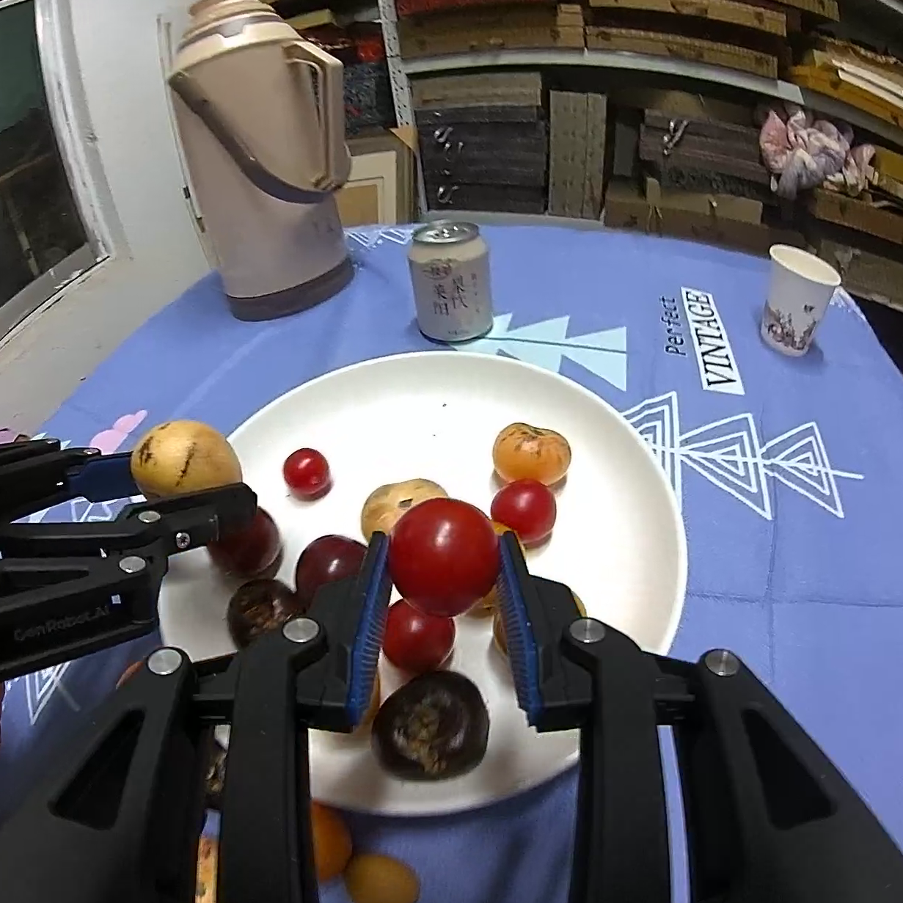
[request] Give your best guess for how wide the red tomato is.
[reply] About 1.0 inches.
